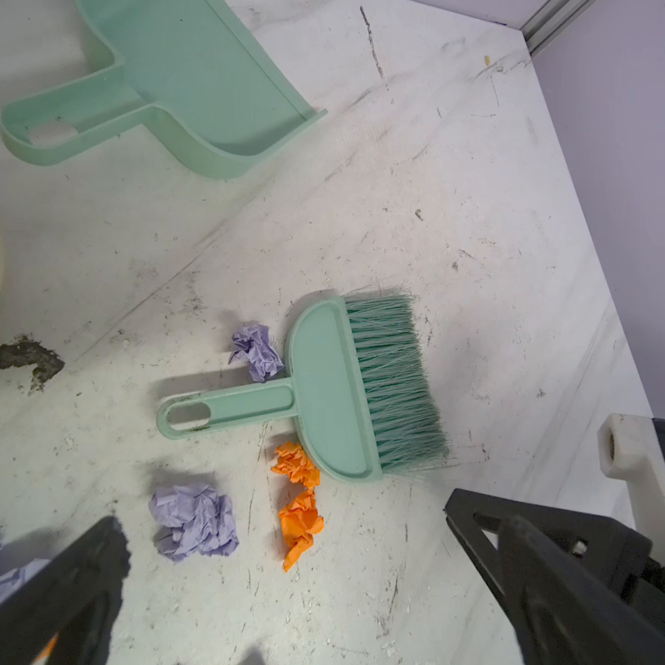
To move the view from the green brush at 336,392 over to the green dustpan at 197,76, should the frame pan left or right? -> Left.
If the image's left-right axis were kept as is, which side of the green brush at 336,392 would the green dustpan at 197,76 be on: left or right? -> Left.
